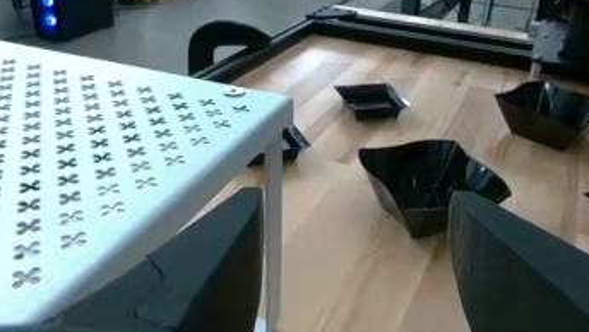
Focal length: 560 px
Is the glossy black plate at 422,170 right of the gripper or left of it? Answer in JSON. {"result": "right"}
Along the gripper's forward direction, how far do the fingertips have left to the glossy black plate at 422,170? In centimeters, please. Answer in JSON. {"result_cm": 29.3}
